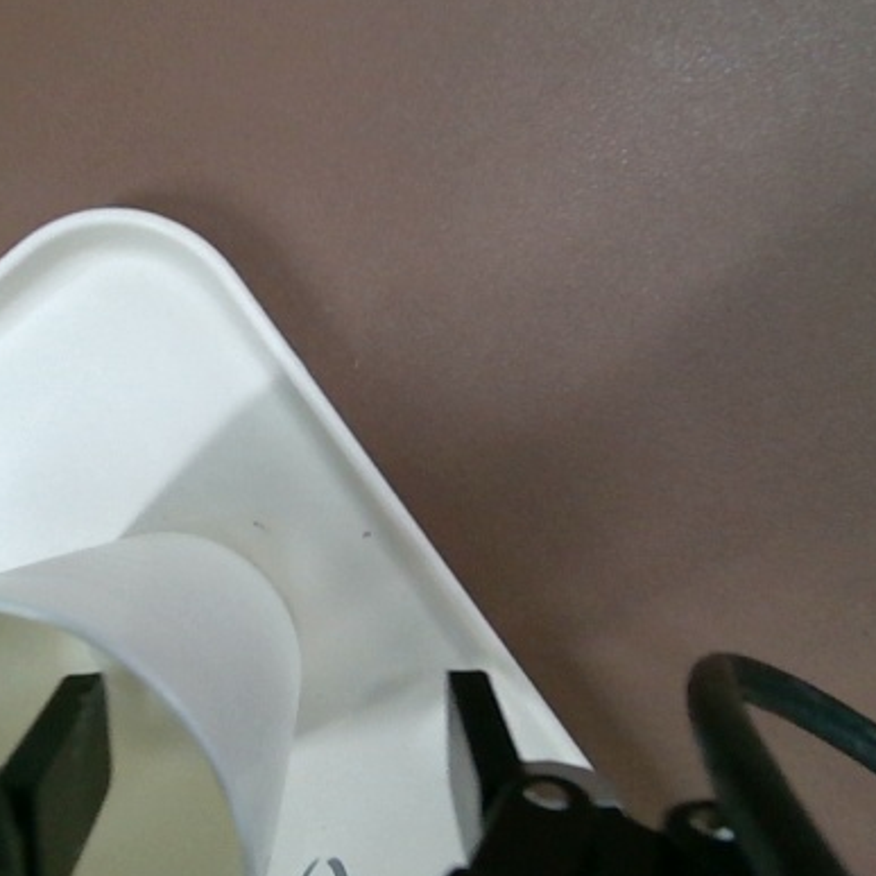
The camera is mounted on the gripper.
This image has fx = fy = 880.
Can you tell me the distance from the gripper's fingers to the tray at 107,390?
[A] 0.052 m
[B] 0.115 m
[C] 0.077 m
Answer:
C
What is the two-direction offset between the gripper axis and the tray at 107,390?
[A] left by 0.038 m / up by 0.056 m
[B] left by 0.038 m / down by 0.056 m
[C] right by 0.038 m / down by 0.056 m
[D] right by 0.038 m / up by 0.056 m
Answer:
A
